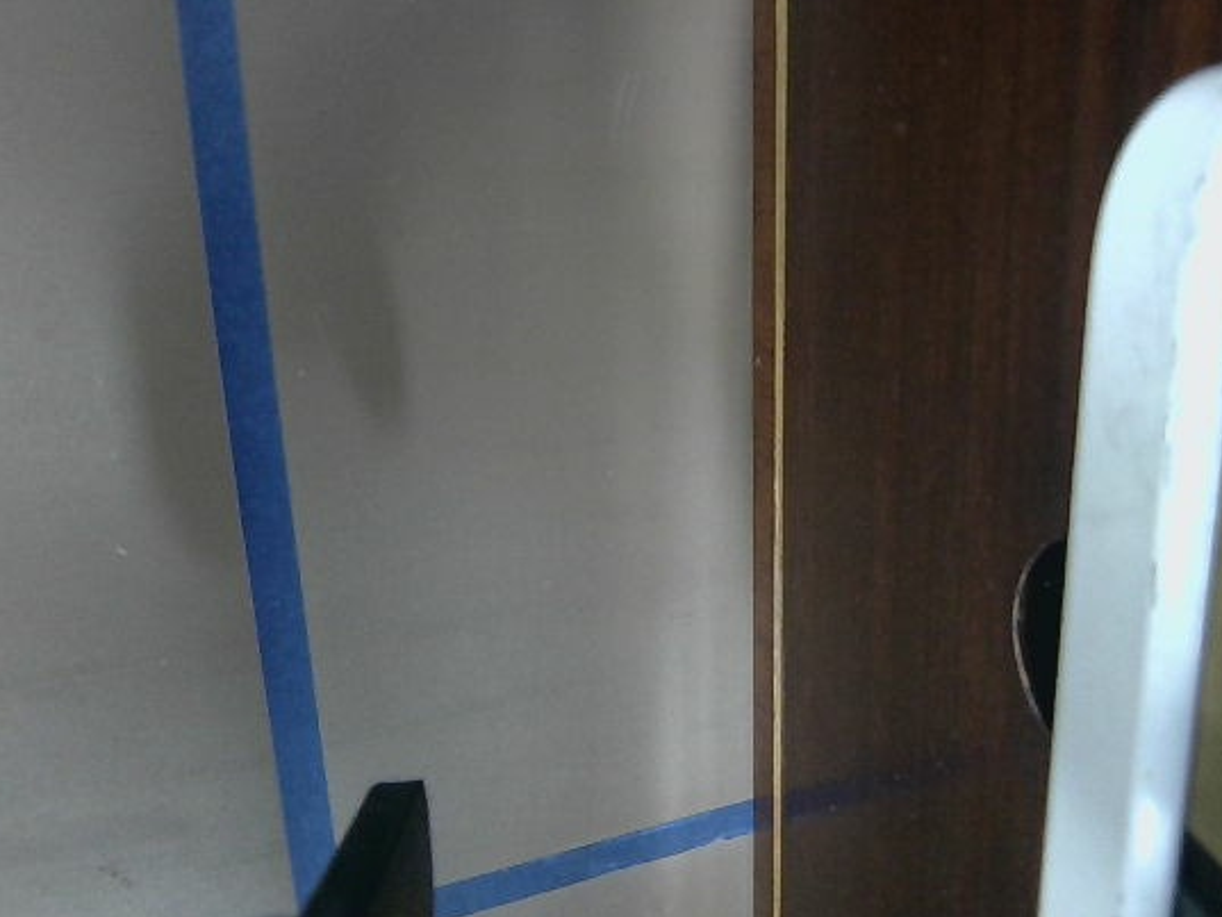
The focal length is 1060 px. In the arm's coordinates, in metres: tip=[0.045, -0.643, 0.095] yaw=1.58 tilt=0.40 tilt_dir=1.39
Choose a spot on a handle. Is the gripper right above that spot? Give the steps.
Handle: pixel (1154, 508)
Where the gripper would land: (551, 591)
Offset right in the image ≈ 0.020 m
Offset up in the image ≈ 0.057 m
Image right, in the arm's axes = (cos(yaw), sin(yaw)) = (cos(1.58), sin(1.58)) = (-0.009, 1.000)
Image up, in the arm's axes = (-sin(yaw), cos(yaw)) = (-1.000, -0.009)
Move = offset right × image right + offset up × image up = 0.020 × (-0.009, 1.000) + 0.057 × (-1.000, -0.009) = (-0.057, 0.019) m
New position = tip + move = (0.045, -0.643) + (-0.057, 0.019) = (-0.012, -0.624) m
Distance to move = √((-0.057)² + 0.019²) = 0.060 m
Lined up (within 0.02 m)? 0.060 ≥ 0.02, so no
